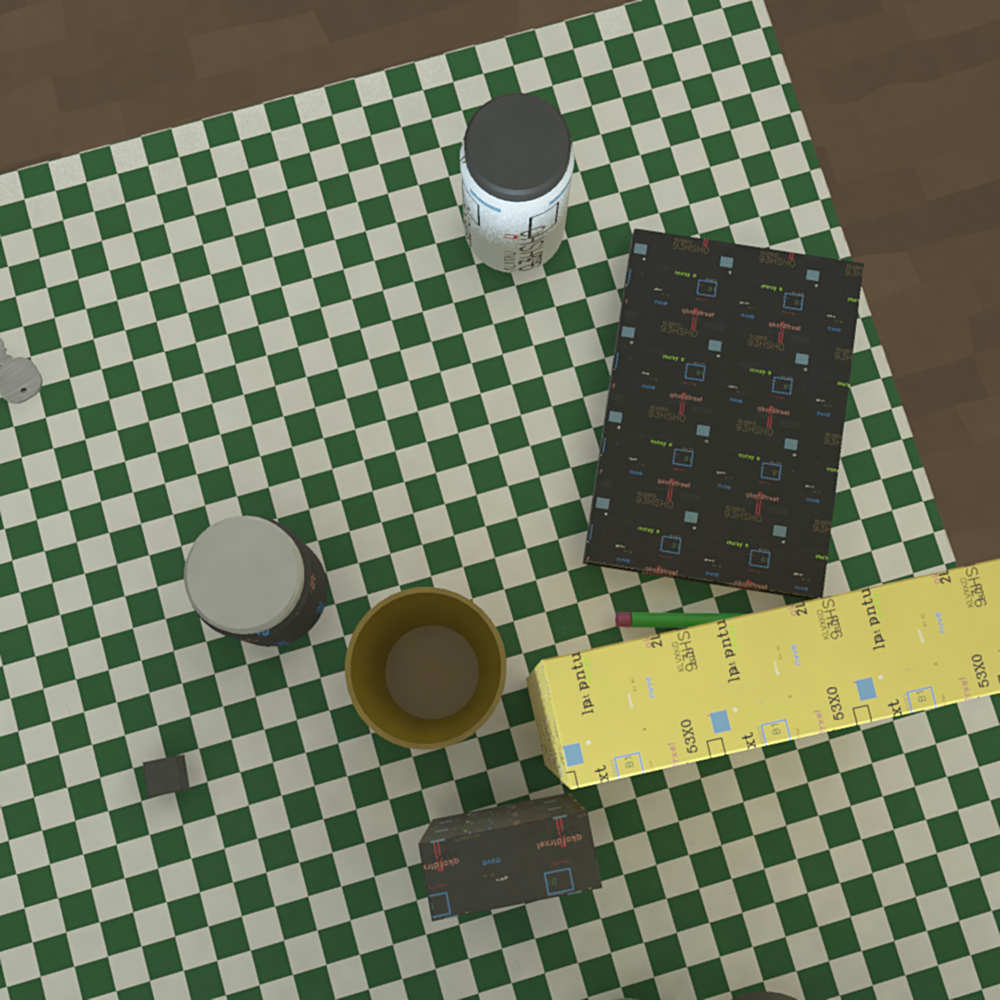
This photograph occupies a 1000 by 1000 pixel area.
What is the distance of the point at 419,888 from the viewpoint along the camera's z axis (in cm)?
84.0

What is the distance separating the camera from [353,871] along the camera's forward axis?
842mm

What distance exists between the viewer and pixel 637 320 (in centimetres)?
87.2

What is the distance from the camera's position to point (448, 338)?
892 millimetres

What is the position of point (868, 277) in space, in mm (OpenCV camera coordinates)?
(455, -275, 1740)

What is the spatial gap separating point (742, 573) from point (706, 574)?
2.2 centimetres

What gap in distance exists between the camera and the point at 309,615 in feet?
2.68

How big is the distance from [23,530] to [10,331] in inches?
5.02

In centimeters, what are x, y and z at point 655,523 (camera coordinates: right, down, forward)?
(9.4, 1.4, 85.3)

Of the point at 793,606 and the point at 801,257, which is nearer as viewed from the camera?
the point at 793,606

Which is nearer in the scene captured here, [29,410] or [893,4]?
[29,410]

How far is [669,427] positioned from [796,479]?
3.27 inches

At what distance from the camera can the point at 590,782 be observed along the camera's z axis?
56.7 centimetres

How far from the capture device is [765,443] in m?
0.86

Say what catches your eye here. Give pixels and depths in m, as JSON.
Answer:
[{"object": "box", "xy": [769, 676], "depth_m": 0.573}]

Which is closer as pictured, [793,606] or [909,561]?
[793,606]

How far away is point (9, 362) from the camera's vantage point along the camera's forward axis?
88.5 cm

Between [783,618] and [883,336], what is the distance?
1231 millimetres
